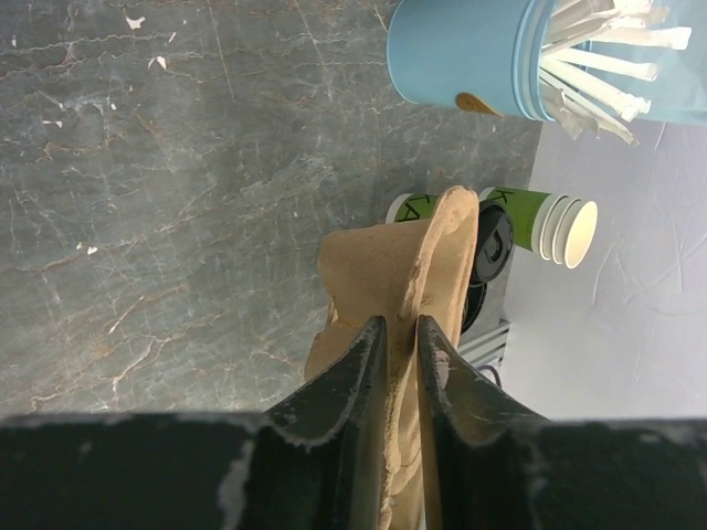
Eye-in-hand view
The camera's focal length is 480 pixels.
distance point (242, 398) and point (217, 475)
(a) 90.1 cm
(b) 44.6 cm
b
How far into the scene is point (242, 398), counting from the camera?
(a) 22.6 cm
(b) 11.2 cm
(c) 45.5 cm
(d) 91.5 cm
c
From the camera, how far is point (57, 294)?
(a) 32.1 cm
(b) 14.9 cm
a
Which one is more distant from the lens: point (160, 199) or point (217, 475)?
(a) point (160, 199)
(b) point (217, 475)
a
distance from camera to point (510, 409)?
(a) 7.6 cm
(b) 3.6 cm
a
Checking: how far is point (607, 36) from my camera right now?
(a) 57.6 cm
(b) 33.9 cm
b
Give me the depth of point (211, 401).
(a) 43.2 cm
(b) 76.5 cm
a
